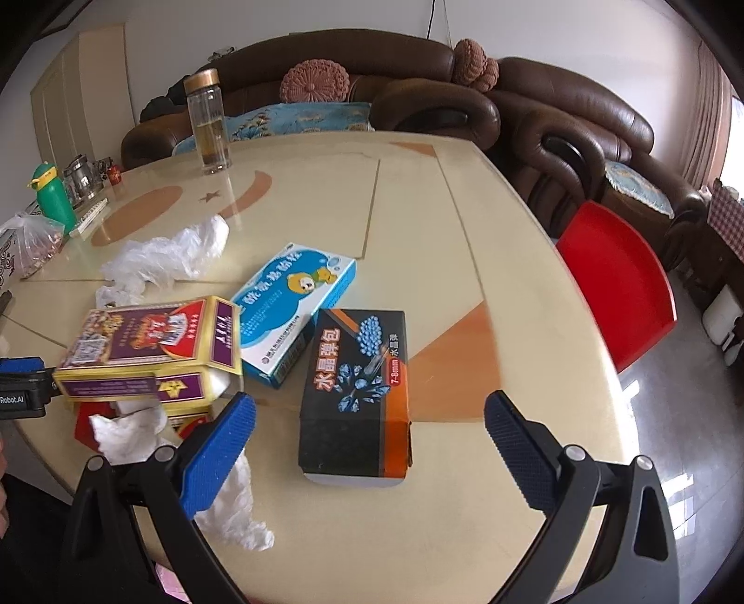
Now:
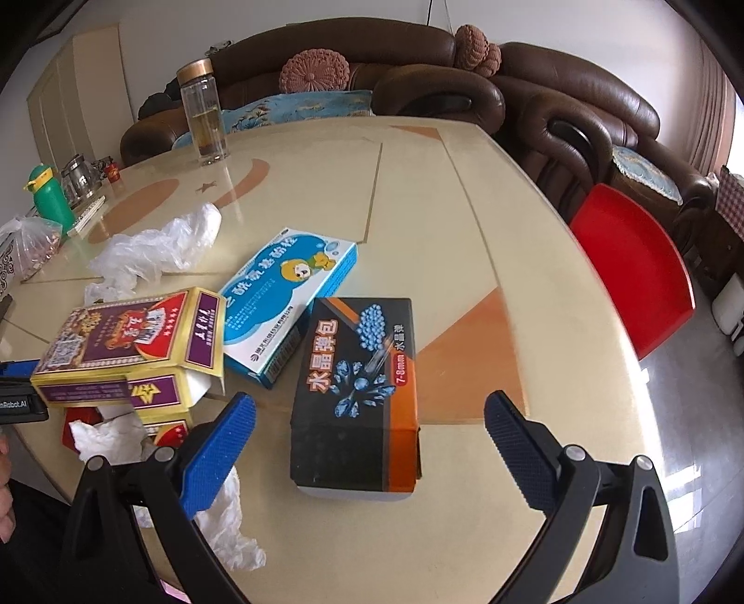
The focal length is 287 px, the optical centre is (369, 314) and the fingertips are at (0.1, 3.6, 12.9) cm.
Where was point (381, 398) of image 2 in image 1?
[378, 396]
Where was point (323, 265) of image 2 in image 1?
[326, 279]
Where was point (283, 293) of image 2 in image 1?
[290, 304]
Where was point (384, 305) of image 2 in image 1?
[381, 317]
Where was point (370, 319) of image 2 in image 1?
[369, 328]
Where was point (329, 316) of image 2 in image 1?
[333, 325]
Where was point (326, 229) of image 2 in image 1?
[327, 244]
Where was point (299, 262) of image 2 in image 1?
[304, 275]
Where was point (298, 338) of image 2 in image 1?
[303, 344]
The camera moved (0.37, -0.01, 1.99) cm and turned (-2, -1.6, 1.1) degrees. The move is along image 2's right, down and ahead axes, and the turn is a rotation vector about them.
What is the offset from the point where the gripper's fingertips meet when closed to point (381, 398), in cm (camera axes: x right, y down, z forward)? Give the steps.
Same point in image 1: (378, 396)
Lens distortion: small
Corrected for the turn = (378, 396) rotated by (2, 1.6, -1.1) degrees = (387, 385)
Parallax in y = 385 - 398 = -13 px
Pixels from centre = 385 - 314 = 71 px
Depth = (focal length * move down - pixels from centre * move ahead) / parallax = (287 * (-0.01) - 71 * 1.99) / (-13) = (-2.87 - 141.29) / (-13) = -144.16 / (-13) = 11.1 cm
Right of the camera ~ 0.5 cm
Down from the camera ~ 3.4 cm
From the fingertips = (right, down, depth) - fingertips = (0.5, 3.4, 11.1) - (0.1, 3.6, 12.9) = (0.4, -0.2, -1.8) cm
Between the fingers? yes
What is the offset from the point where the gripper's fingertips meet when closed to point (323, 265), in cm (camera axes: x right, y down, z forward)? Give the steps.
Same point in image 1: (326, 279)
Lens distortion: small
Corrected for the turn = (326, 279) rotated by (2, 1.6, -1.1) degrees = (333, 270)
Parallax in x = 333 - 323 = 10 px
Pixels from centre = 333 - 369 = -36 px
Depth = (focal length * move right - pixels from centre * move ahead) / parallax = (287 * 0.37 - (-36) * 1.99) / 10 = (106.19 - (-71.64)) / 10 = 177.83 / 10 = 17.8 cm
Right of the camera = (x - centre x) * depth / focal length = (323 - 369) * 17.8 / 287 = -2.9 cm
Down from the camera = (y - centre y) * depth / focal length = (265 - 314) * 17.8 / 287 = -3.0 cm
From the fingertips = (right, down, depth) - fingertips = (-2.9, -3.0, 17.8) - (0.1, 3.6, 12.9) = (-3.0, -6.6, 4.9) cm
Between the fingers? no
